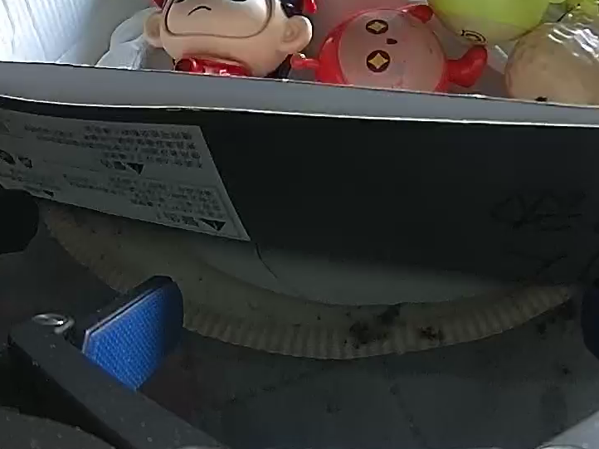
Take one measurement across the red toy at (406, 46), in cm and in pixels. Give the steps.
True size: about 6.1 cm
Endpoints: (324, 41), (486, 52)
Apparent size = sqrt((486 - 324)^2 + (52 - 41)^2) = 162 px
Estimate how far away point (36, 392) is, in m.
0.071
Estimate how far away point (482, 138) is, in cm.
14.8
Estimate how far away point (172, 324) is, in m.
0.118
